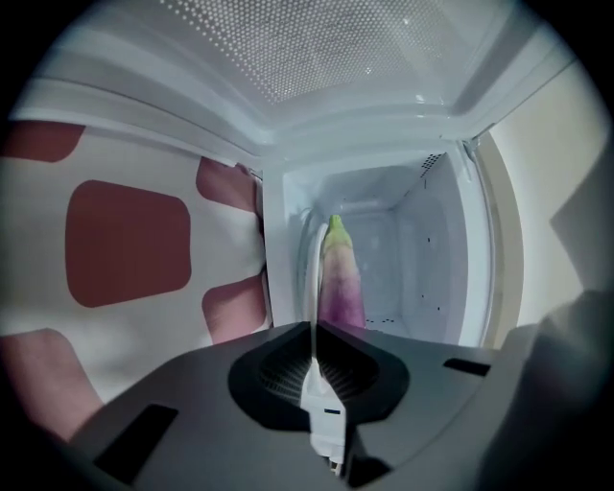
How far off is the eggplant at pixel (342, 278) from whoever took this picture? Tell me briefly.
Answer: 5.1 inches.
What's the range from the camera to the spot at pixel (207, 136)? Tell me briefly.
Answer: Close to 3.0 inches.
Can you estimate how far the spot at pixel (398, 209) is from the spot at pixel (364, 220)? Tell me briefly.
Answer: Straight line: 3.5 inches.
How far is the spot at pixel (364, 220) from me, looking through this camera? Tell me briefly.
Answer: It's roughly 13.9 inches from the lens.
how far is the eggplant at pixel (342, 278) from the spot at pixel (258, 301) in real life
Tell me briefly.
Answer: Estimated: 4.0 inches.
